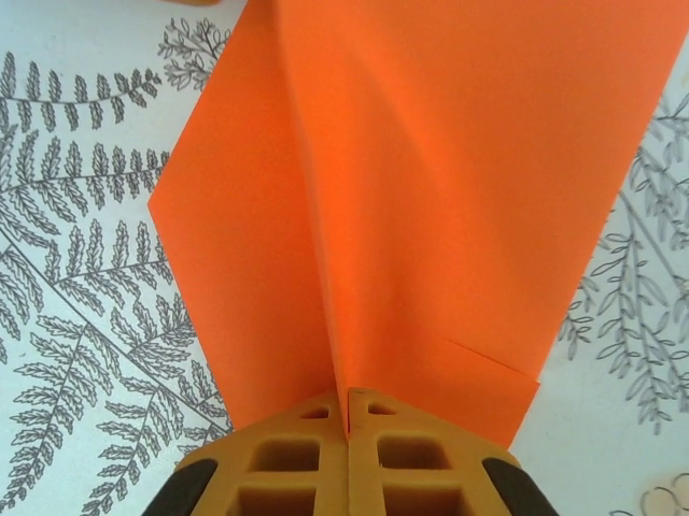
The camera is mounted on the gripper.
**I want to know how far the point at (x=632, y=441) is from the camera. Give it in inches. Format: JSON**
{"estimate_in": 4.0}

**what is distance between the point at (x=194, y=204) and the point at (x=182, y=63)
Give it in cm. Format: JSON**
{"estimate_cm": 3.4}

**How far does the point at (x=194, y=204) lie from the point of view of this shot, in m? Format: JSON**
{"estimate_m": 0.096}

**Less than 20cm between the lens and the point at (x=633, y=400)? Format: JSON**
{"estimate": true}

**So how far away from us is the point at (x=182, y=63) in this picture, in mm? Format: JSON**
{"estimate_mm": 99}

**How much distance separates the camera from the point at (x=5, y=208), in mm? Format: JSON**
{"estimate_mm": 96}

